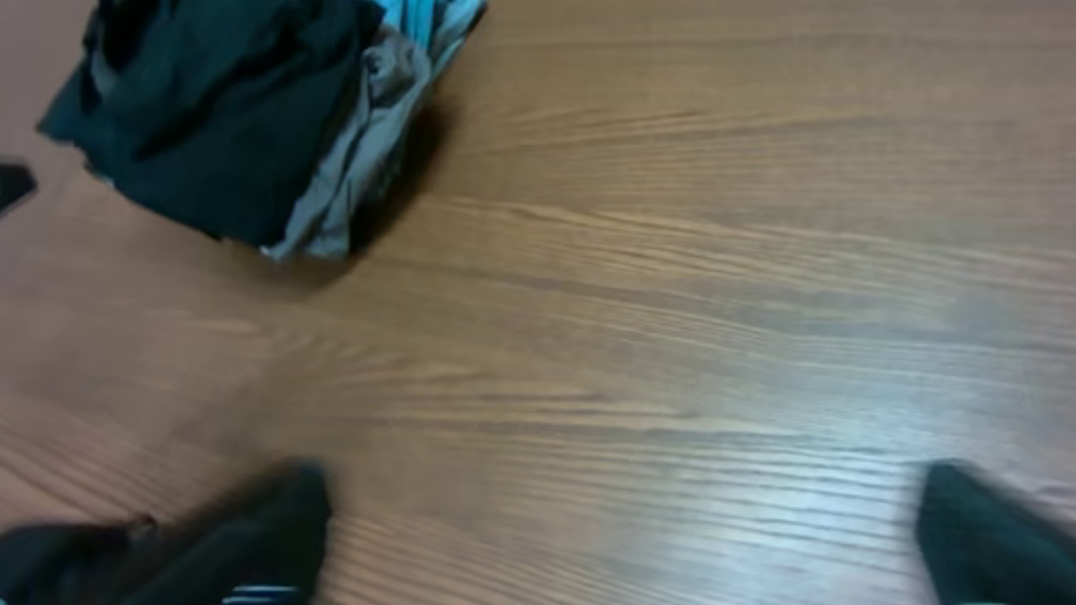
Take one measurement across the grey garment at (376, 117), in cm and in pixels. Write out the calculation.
Actual size ≈ 22.7 cm
Edge pixels: (307, 253), (414, 44)
Size in pixels = sqrt((414 - 307)^2 + (253 - 44)^2) = 235 px
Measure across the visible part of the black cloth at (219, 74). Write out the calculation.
Actual size ≈ 22.2 cm
Edge pixels: (94, 12), (334, 132)
Size in pixels = sqrt((334 - 94)^2 + (132 - 12)^2) = 268 px
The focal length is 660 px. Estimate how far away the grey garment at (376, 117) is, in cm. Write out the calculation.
Depth = focal length * actual size / size in pixels = 660 * 22.7 / 235 = 63.8 cm
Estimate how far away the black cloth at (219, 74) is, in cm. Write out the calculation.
Depth = focal length * actual size / size in pixels = 660 * 22.2 / 268 = 54.7 cm
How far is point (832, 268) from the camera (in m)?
0.515
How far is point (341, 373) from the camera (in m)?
0.598
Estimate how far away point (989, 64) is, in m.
0.568
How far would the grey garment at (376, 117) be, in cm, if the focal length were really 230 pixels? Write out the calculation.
Depth = focal length * actual size / size in pixels = 230 * 22.7 / 235 = 22.2 cm
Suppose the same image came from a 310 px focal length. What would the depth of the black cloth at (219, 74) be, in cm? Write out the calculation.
Depth = focal length * actual size / size in pixels = 310 * 22.2 / 268 = 25.7 cm
